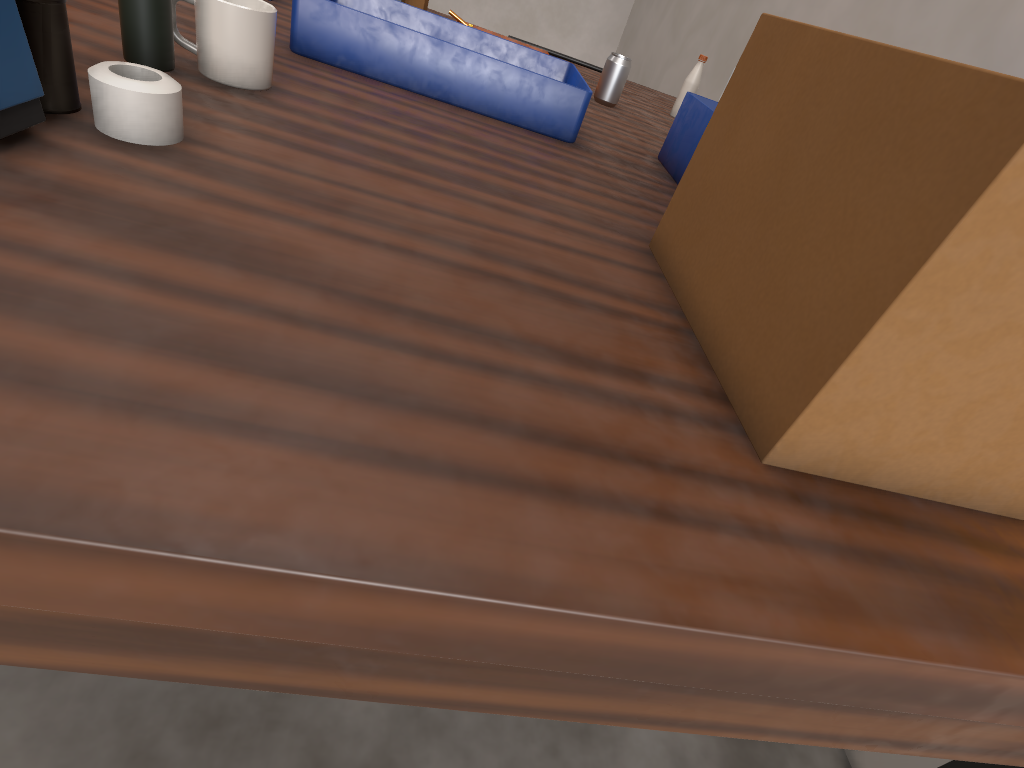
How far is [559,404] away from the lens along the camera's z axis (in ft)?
1.296

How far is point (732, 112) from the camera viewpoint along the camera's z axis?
0.574m

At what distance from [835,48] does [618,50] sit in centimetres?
413.9

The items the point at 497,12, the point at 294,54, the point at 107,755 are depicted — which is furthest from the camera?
the point at 497,12

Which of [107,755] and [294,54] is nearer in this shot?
[107,755]

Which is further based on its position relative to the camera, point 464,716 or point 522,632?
point 464,716

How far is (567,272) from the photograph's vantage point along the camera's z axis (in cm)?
57.3

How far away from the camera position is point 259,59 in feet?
2.263

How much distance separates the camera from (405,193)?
0.604 m

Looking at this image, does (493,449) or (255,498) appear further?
(493,449)

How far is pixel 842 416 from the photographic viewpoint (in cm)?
38.6

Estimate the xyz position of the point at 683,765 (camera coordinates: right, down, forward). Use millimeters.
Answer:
(307, 684, 1005)

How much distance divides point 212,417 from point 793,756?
1.264 m

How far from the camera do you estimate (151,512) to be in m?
0.244

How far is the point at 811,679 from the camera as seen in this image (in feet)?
1.054

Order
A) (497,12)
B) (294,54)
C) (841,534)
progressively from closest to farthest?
(841,534) → (294,54) → (497,12)

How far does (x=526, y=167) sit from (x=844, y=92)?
470 mm

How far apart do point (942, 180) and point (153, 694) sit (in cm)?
111.5

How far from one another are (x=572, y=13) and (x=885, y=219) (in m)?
6.075

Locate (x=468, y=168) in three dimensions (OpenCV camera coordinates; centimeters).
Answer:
(-5.7, -28.2, 73.3)

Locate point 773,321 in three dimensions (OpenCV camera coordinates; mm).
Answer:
(203, -49, 436)

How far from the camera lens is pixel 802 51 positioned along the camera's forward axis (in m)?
0.478

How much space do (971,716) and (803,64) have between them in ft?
1.635
